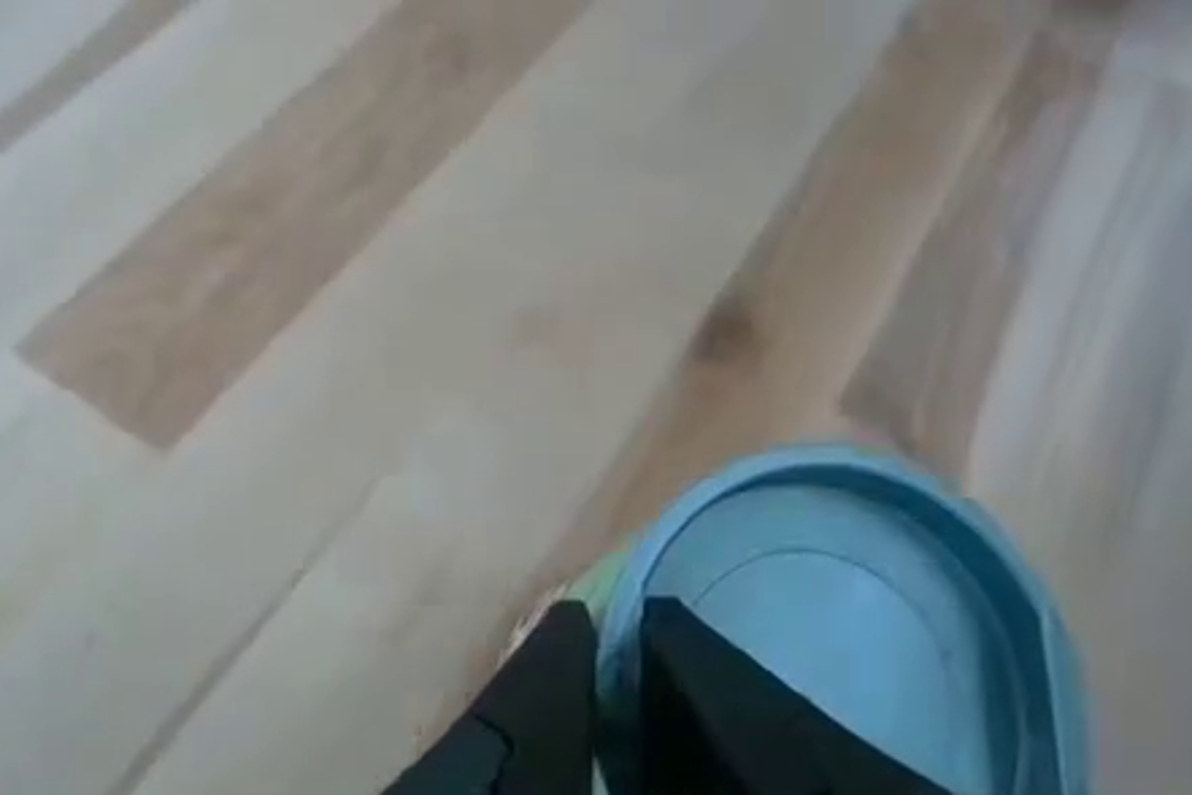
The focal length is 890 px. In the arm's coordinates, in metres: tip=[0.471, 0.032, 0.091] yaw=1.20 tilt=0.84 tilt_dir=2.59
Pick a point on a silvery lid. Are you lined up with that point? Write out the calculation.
Silvery lid: at (833, 623)
Where the gripper would land, going straight down: (493, 760)
Offset right in the picture ~ 0.033 m
Offset up in the picture ~ 0.005 m
Picture right, in the arm's axes = (cos(yaw), sin(yaw)) = (cos(1.20), sin(1.20)) = (0.362, 0.932)
Picture up, in the arm's axes = (-sin(yaw), cos(yaw)) = (-0.932, 0.362)
Move = offset right * picture right + offset up * picture up = 0.033 * (0.362, 0.932) + 0.005 * (-0.932, 0.362) = (0.007, 0.033) m
Target = tip + move = (0.471, 0.032) + (0.007, 0.033) = (0.478, 0.065) m
Length of the move = sqrt(0.007**2 + 0.033**2) = 0.034 m
Lined up (within 0.02 m)? 0.034 >= 0.02, so no
